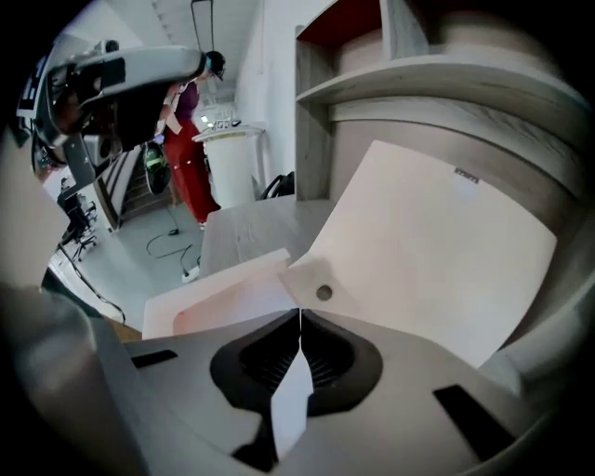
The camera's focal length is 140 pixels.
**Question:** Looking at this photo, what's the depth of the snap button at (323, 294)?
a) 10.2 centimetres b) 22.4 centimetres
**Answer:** b)

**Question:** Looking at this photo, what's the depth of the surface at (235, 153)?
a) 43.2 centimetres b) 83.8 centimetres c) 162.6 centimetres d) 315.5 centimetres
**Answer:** b)

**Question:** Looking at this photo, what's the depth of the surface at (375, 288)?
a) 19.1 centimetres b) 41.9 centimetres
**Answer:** a)

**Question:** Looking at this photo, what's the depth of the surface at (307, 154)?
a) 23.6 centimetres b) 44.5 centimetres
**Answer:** b)

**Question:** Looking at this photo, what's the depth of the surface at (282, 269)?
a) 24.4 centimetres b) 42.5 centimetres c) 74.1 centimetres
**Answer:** a)

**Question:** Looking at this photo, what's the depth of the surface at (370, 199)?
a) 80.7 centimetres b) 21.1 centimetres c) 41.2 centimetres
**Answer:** b)

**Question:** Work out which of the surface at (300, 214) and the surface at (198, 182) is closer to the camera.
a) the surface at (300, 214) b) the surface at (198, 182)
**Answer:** a)

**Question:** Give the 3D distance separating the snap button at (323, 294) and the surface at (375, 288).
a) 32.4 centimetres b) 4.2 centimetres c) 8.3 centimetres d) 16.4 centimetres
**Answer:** c)

